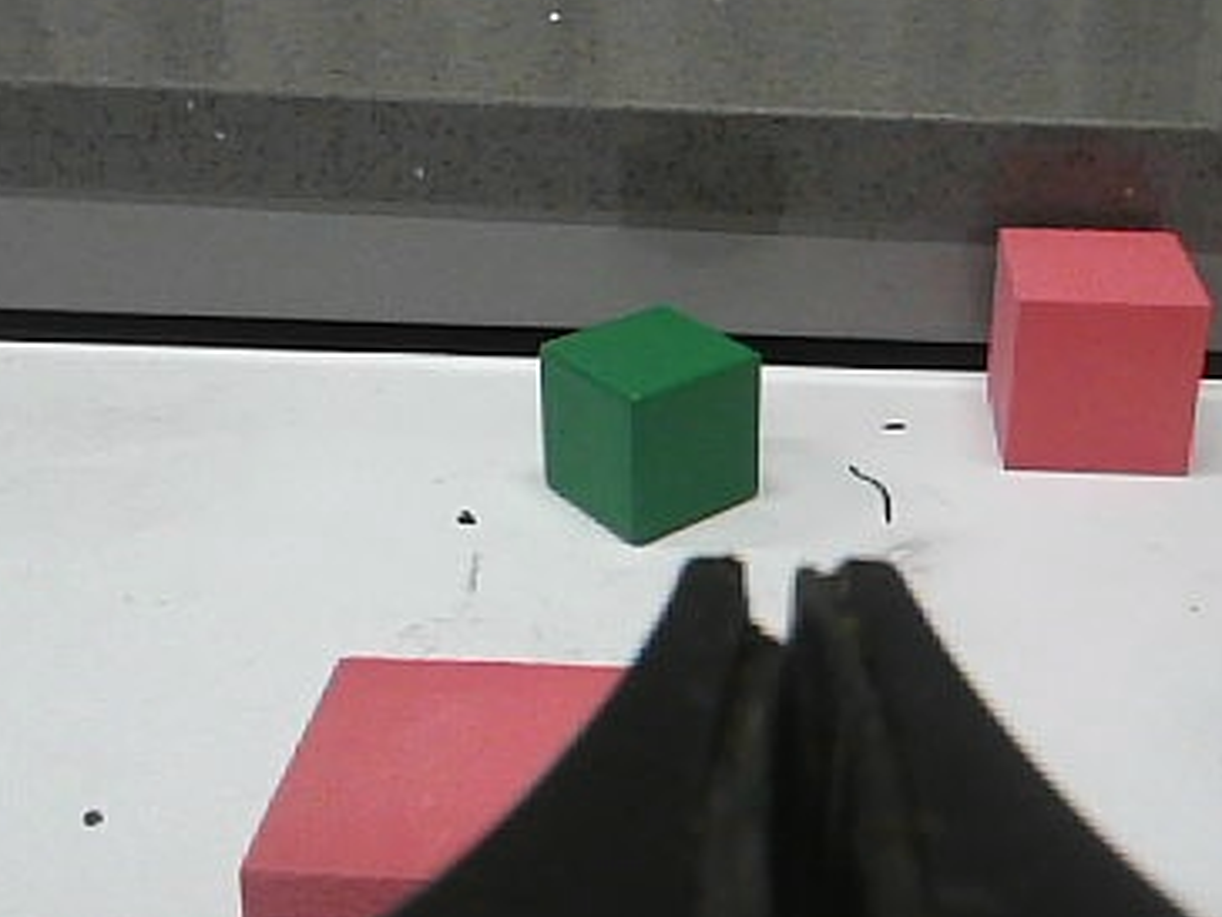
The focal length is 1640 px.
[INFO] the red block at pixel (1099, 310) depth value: 50 cm
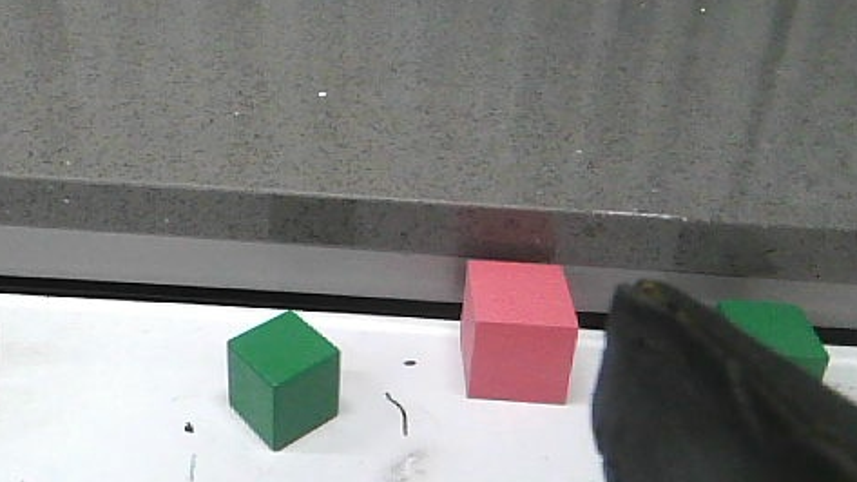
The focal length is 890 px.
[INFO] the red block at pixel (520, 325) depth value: 52 cm
